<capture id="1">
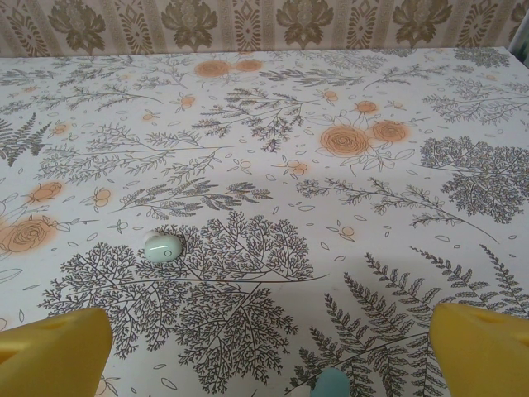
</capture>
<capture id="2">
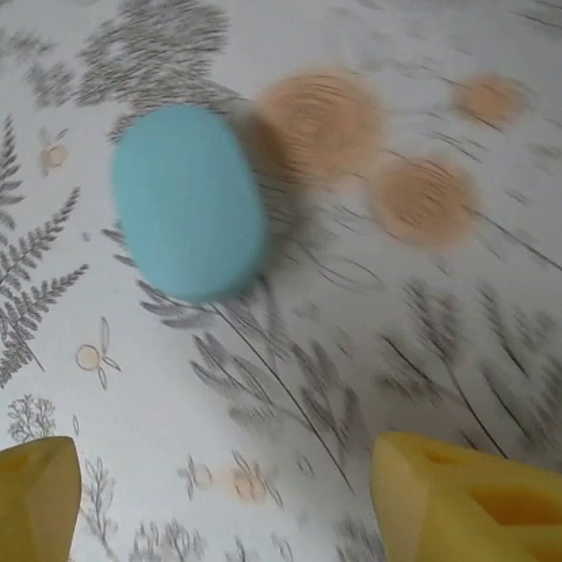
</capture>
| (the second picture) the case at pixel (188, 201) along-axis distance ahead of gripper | 7.2 cm |
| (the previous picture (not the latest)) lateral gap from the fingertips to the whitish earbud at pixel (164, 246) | left by 6.0 cm |
